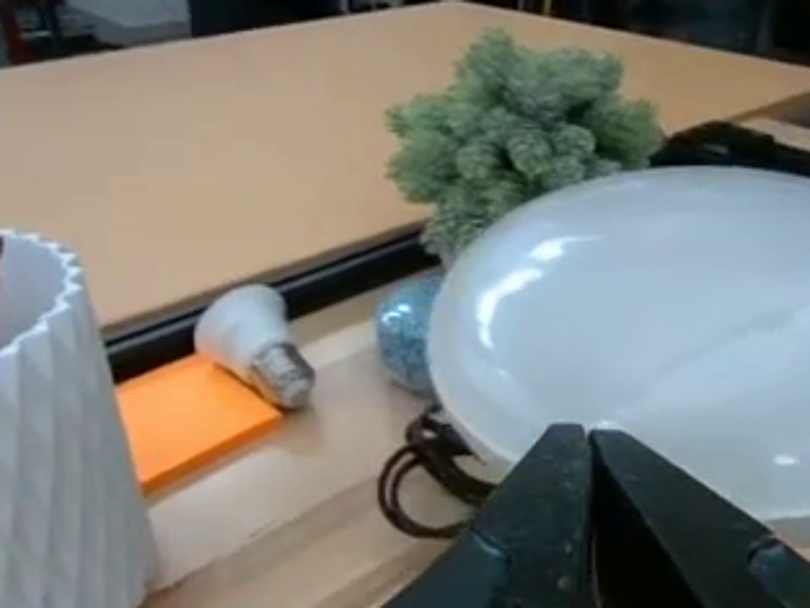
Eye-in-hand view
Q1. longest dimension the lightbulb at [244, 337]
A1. 61 millimetres

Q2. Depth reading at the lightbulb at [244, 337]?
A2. 399 millimetres

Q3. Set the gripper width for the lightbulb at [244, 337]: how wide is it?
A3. 37 millimetres

